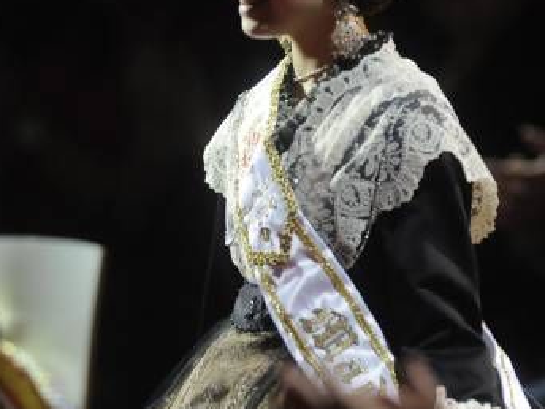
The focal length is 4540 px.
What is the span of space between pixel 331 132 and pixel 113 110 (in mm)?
5010

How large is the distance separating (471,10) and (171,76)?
1.65 meters

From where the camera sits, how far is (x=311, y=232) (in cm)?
612

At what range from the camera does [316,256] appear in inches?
240

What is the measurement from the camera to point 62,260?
944 cm

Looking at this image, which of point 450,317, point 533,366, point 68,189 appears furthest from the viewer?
point 68,189

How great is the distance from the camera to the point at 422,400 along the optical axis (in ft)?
13.7

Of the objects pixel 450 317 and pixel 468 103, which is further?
pixel 468 103

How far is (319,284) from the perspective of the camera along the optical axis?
19.9ft

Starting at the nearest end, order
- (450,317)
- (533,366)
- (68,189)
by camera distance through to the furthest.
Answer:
(450,317), (533,366), (68,189)

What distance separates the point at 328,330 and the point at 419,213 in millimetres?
199

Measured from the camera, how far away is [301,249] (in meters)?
6.12

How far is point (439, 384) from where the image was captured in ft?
19.0

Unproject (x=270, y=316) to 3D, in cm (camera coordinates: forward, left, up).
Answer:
(623, 0, -15)

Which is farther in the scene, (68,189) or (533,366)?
(68,189)

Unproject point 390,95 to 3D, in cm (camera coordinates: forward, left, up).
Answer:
(625, -16, 15)

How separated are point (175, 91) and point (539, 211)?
2.67 meters

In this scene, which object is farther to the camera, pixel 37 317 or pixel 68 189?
pixel 68 189

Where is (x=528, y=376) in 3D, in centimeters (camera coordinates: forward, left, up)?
(851, -48, -32)

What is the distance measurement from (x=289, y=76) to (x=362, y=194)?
1.50 feet

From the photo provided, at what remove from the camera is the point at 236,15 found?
1044 cm

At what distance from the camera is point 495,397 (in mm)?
5811

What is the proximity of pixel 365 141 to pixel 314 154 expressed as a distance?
0.39 feet
